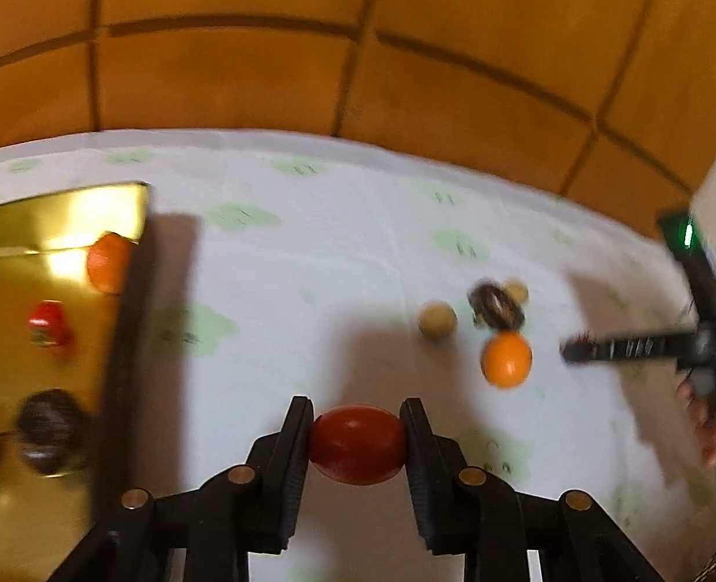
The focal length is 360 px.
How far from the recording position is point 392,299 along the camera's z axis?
0.264 m

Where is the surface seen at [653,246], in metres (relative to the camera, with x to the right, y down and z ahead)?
(0.645, -0.109, 0.577)

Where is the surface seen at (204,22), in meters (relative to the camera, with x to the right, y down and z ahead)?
(-0.191, -0.344, 0.324)

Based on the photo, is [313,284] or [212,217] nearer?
[313,284]

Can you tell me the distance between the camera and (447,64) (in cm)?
39.2

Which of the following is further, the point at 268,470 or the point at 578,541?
the point at 268,470

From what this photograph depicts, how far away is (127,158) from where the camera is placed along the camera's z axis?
1.083 feet

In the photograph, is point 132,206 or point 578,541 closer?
point 578,541

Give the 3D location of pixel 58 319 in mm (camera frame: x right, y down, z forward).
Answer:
(-175, 13, 154)

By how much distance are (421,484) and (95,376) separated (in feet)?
0.620

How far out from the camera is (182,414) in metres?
0.163

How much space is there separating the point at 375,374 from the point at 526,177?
0.465 m

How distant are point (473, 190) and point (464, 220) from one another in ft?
0.296

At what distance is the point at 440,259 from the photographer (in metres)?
0.317

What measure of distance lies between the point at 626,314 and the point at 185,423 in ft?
1.532

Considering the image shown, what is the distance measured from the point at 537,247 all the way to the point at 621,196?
34.6 cm

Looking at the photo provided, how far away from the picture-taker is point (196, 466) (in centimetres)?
14.6

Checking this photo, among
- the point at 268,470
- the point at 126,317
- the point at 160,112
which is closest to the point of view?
the point at 268,470

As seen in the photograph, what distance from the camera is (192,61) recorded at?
14.18 inches

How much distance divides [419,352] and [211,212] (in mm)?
207

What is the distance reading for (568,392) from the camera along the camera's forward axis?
0.241 m

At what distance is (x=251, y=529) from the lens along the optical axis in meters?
0.057

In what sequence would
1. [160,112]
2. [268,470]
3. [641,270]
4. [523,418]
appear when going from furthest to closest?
1. [641,270]
2. [160,112]
3. [523,418]
4. [268,470]
